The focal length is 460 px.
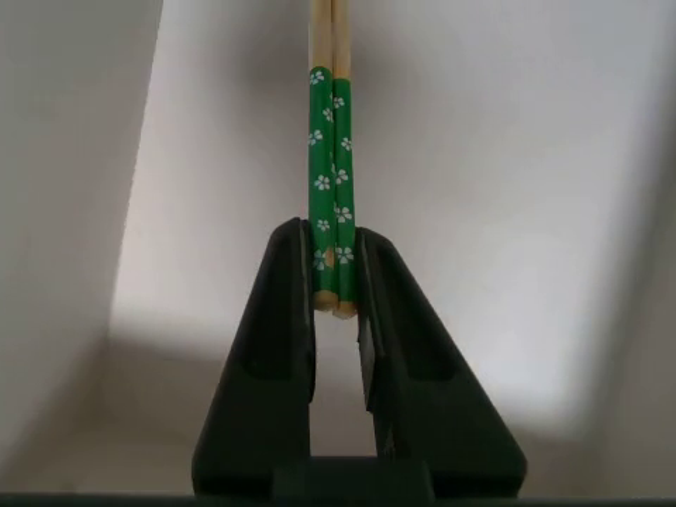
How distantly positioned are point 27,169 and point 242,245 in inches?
5.67

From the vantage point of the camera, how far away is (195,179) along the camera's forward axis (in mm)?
297

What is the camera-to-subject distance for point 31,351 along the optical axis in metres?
0.214

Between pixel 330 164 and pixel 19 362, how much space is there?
0.181 metres

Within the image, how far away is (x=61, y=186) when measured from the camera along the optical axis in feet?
0.691

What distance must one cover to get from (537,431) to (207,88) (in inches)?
12.34

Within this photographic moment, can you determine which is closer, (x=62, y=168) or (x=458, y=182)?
(x=62, y=168)

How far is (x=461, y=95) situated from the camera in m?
0.300

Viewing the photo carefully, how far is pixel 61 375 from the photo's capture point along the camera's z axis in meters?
0.251

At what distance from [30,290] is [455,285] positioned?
24.6 cm

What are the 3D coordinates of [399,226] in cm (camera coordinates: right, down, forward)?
(3.9, -1.8, 30.7)

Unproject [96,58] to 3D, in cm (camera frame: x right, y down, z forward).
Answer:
(-11.9, -9.7, 21.6)

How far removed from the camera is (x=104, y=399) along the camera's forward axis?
0.304 m

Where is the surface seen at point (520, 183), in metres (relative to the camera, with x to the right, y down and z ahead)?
(0.116, -0.045, 0.307)

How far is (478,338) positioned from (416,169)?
0.119m

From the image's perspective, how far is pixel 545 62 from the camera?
30.0 centimetres

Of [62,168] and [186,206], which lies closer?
[62,168]

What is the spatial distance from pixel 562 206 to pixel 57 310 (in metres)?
0.309

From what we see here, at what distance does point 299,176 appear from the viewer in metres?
0.302

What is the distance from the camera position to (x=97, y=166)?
9.57 inches
